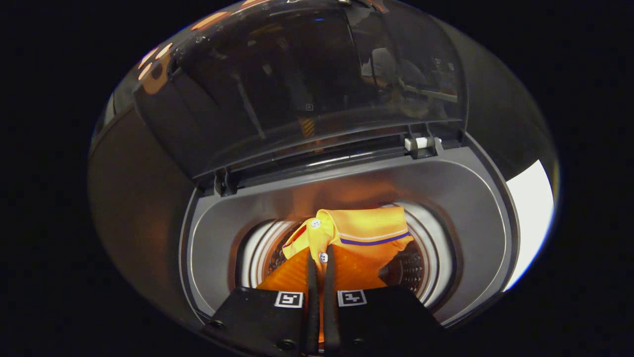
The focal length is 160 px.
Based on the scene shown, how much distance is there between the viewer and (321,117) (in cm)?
17.6

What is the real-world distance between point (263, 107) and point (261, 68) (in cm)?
6.1

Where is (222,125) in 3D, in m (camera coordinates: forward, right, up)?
(0.178, -0.138, 0.090)

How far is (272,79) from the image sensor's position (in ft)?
0.46

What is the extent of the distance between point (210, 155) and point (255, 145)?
0.09 m

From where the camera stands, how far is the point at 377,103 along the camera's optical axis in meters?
0.16

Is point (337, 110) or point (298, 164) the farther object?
point (298, 164)

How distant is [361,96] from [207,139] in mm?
228

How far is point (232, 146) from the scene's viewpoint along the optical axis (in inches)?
7.95

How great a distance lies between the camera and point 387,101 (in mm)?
157

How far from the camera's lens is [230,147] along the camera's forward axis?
7.98 inches

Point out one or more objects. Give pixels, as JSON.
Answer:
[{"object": "lid", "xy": [307, 84]}, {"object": "orange polo shirt", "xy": [356, 238]}, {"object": "drum", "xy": [262, 248]}]

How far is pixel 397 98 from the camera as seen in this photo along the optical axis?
153 millimetres

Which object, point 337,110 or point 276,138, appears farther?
point 276,138

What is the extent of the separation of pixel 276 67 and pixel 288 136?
0.349 feet

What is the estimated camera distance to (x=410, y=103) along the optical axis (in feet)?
0.50

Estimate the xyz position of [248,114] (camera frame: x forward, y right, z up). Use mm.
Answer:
(171, -93, 97)
